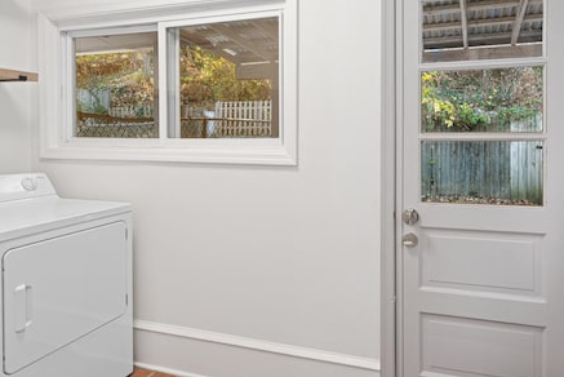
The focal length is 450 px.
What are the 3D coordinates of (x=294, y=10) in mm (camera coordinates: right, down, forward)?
(65, -880, 2193)

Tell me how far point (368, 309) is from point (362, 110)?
952 mm

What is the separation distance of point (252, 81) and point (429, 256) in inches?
50.5

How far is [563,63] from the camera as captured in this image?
1818 millimetres

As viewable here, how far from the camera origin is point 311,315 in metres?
2.33

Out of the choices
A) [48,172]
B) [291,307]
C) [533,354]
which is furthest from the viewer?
[48,172]

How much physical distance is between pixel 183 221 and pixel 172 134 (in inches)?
20.4

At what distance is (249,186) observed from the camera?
2.40 meters

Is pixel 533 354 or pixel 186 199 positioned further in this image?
pixel 186 199

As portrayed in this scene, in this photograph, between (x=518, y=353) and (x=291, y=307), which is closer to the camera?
(x=518, y=353)

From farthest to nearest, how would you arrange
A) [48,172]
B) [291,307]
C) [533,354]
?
[48,172] > [291,307] > [533,354]

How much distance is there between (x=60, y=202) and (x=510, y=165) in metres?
2.38

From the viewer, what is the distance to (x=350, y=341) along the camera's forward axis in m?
2.26

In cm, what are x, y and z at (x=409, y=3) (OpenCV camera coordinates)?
(59, -86, 202)

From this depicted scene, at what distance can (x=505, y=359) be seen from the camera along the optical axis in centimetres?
203

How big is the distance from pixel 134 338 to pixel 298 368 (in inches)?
39.5

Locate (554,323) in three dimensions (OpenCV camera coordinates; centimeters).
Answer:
(117, 58, 194)

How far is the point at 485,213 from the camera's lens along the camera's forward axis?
2.00m

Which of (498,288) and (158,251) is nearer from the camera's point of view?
(498,288)

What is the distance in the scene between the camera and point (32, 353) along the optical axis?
2046mm

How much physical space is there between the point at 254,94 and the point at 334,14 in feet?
2.02

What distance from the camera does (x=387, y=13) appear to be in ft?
6.68

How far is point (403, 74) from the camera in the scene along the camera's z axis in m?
2.06
